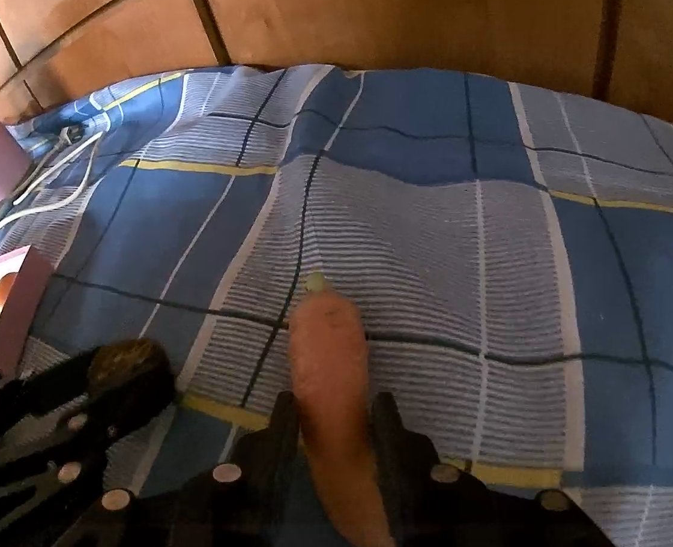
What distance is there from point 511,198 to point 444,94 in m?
0.126

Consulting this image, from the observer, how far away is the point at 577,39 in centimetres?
22.9

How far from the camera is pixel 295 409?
107 mm

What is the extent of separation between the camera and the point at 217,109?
10.52 inches

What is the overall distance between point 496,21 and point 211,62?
0.295 m

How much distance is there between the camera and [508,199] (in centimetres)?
18.3

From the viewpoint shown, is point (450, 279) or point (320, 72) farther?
point (320, 72)

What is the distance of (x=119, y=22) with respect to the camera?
30.7 cm

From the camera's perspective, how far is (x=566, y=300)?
13.6 cm

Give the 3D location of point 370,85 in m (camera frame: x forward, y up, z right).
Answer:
(0.283, 0.160, 0.028)

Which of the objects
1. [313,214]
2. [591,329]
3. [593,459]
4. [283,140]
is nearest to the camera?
[593,459]

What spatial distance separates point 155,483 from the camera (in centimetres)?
12.5

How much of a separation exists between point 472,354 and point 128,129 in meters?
0.427

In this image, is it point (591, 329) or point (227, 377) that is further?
point (227, 377)

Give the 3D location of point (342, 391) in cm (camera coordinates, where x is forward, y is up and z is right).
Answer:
(11.5, -3.8, 0.2)

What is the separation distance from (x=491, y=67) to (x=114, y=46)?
43.0cm

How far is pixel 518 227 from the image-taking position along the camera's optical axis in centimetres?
17.0

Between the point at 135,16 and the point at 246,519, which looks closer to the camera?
the point at 246,519

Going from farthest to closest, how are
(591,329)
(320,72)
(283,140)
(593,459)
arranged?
(320,72) → (283,140) → (591,329) → (593,459)

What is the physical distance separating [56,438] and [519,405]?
161mm

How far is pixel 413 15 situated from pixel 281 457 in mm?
345

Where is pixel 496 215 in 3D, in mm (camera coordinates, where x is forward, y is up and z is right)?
(178, 31, 83)

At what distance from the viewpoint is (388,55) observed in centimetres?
30.6
